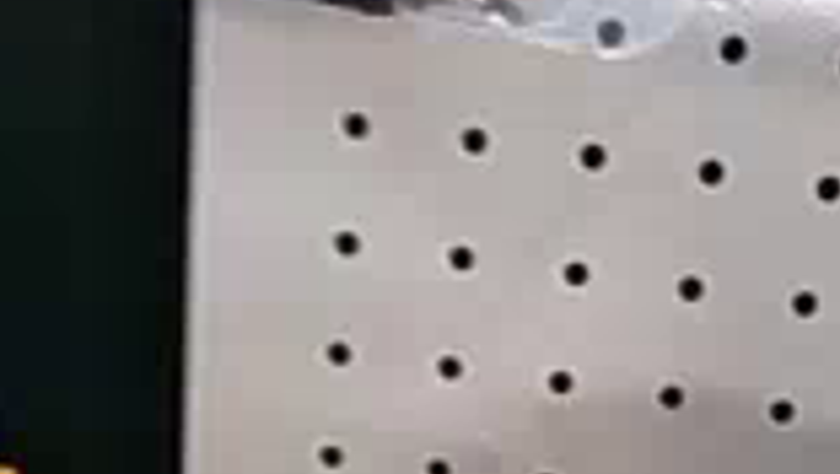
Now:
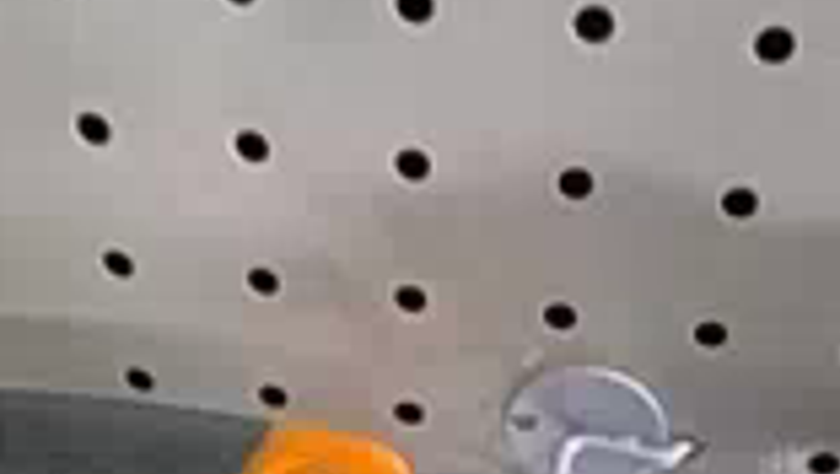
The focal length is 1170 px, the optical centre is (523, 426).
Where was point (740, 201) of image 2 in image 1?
[782, 410]
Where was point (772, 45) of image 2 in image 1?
[803, 304]
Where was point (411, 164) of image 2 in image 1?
[560, 381]
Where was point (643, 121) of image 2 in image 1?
[720, 354]
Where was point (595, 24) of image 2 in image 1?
[691, 288]
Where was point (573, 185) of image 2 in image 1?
[669, 399]
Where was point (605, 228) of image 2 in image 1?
[691, 430]
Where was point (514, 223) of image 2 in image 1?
[628, 426]
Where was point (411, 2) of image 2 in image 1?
[574, 272]
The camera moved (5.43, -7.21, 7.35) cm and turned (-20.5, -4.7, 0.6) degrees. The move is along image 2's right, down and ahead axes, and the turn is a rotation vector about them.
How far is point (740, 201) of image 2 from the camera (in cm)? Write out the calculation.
In image 1: (782, 410)
Lens distortion: small
Corrected for the turn = (782, 410) rotated by (20.5, 4.7, -0.6) degrees = (907, -39)
Disparity in y = -39 - 201 = -240 px
Pixels from centre = -39 - 426 = -465 px
Depth = (focal length * move down - pixels from centre * move ahead) / disparity = (1170 * (-7.21) - (-465) * 7.35) / (-240) = (-8435.7 - (-3417.75)) / (-240) = -5017.95 / (-240) = 20.9 cm
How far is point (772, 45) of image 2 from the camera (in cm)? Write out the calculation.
In image 1: (803, 304)
Lens distortion: small
Corrected for the turn = (803, 304) rotated by (20.5, 4.7, -0.6) degrees = (942, -170)
Disparity in y = -170 - 45 = -215 px
Pixels from centre = -170 - 426 = -596 px
Depth = (focal length * move down - pixels from centre * move ahead) / disparity = (1170 * (-7.21) - (-596) * 7.35) / (-215) = (-8435.7 - (-4380.6)) / (-215) = -4055.1 / (-215) = 18.9 cm
